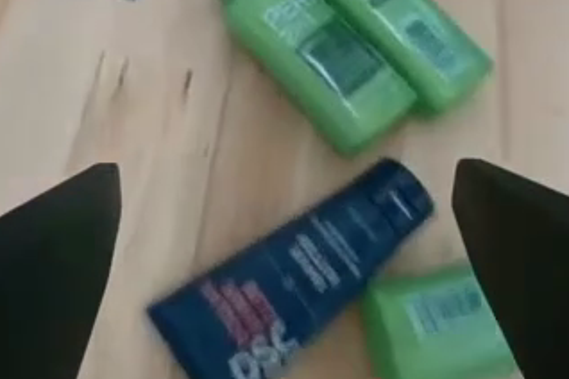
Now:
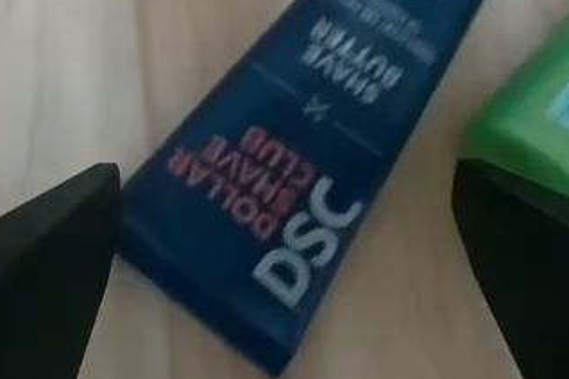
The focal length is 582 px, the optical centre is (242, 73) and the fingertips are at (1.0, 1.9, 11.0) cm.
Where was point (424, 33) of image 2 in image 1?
[359, 262]
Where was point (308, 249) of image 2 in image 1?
[261, 356]
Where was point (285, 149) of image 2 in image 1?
[264, 298]
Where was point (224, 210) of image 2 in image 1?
[223, 321]
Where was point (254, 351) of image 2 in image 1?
out of view
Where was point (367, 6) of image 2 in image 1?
[331, 235]
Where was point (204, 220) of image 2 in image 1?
[210, 324]
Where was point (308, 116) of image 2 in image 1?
[284, 286]
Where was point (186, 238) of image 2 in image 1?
[198, 332]
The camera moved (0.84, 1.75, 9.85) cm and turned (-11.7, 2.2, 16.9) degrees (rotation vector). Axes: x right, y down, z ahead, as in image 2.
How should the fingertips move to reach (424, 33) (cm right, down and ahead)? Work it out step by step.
In image 1: (359, 262)
Lens distortion: small
Corrected for the turn = (359, 262) rotated by (11.7, -2.2, -16.9) degrees = (363, 101)
Disparity in y = 101 − 33 = 68 px
Pixels from centre = 101 − 73 = 28 px
Depth = (focal length × move down − pixels from centre × move ahead) / disparity = (582 × 1.75 − 28 × 9.85) / 68 = (1018.5 − 275.8) / 68 = 742.7 / 68 = 10.9 cm
Right of the camera = (x − centre x) × depth / focal length = (424 − 242) × 10.9 / 582 = 3.4 cm
Down from the camera = (y − centre y) × depth / focal length = (33 − 73) × 10.9 / 582 = -0.7 cm
Offset = (right, down, depth) − fingertips = (3.4, -0.7, 10.9) − (1.0, 1.9, 11.0) = (2.4, -2.6, -0.1) cm
Between the fingers? no
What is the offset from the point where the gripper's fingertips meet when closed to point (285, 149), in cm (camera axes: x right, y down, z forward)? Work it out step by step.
In image 1: (264, 298)
Lens distortion: small, but the shift is too small to rely on once the turn is undone
Depth by eye ≈ 11.1 cm
Right of the camera = (x − centre x) × depth / focal length = (285 − 242) × 11.1 / 582 = 0.8 cm
Down from the camera = (y − centre y) × depth / focal length = (149 − 73) × 11.1 / 582 = 1.4 cm
Offset = (right, down, depth) − fingertips = (0.8, 1.4, 11.1) − (1.0, 1.9, 11.0) = (-0.2, -0.5, 0.1) cm
Between the fingers? yes
